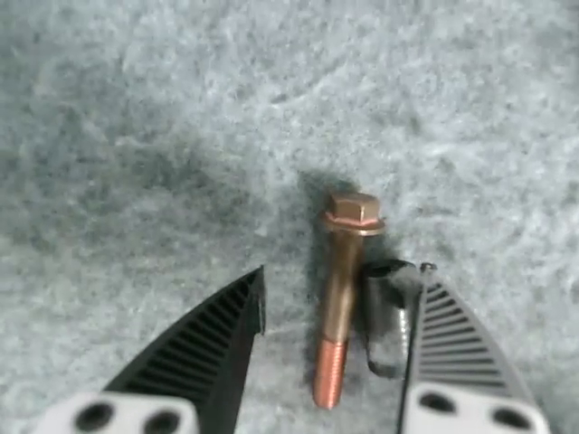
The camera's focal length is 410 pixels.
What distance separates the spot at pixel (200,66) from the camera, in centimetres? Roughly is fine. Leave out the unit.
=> 12
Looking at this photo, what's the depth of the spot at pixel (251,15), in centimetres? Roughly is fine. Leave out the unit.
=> 12
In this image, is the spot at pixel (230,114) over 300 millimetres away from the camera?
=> no
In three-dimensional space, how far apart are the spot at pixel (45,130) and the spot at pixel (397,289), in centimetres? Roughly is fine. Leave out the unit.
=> 12
